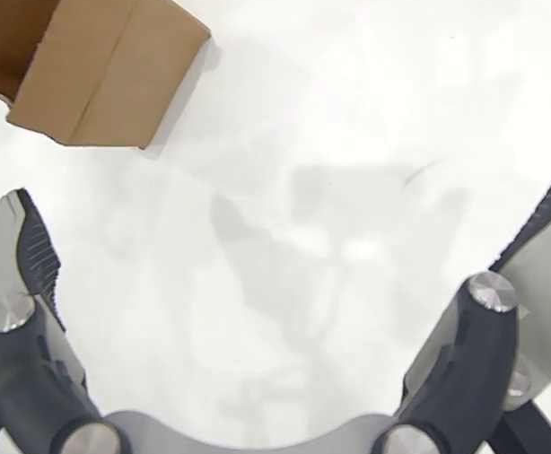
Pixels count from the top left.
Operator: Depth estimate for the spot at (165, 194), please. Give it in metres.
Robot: approx. 0.270 m
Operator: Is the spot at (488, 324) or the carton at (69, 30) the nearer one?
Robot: the spot at (488, 324)
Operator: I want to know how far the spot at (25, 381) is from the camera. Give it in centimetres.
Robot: approx. 7.4 cm
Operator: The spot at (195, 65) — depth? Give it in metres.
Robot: approx. 0.250 m
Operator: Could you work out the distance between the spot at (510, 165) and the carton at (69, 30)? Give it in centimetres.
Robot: approx. 22.7 cm
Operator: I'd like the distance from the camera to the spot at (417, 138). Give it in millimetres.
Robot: approx. 236 mm
